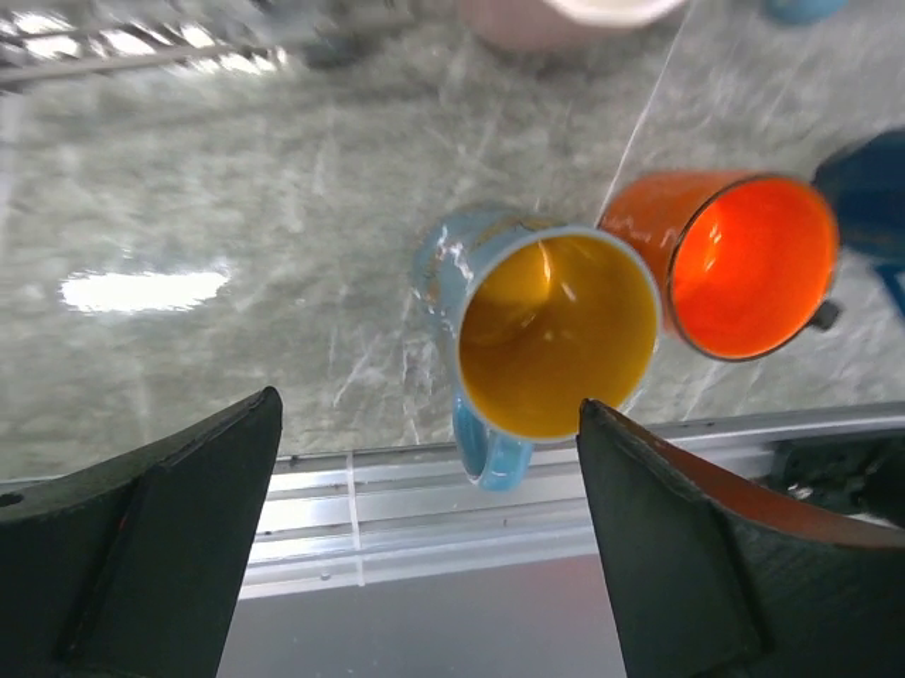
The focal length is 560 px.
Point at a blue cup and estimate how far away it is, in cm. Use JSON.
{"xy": [859, 180], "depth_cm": 30.2}
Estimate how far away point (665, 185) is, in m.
0.279
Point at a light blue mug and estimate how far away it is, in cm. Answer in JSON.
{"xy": [542, 304], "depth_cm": 31.6}
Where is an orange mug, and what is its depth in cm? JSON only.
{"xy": [737, 246], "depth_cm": 30.1}
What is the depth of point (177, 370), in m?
0.296
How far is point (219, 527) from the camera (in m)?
0.113
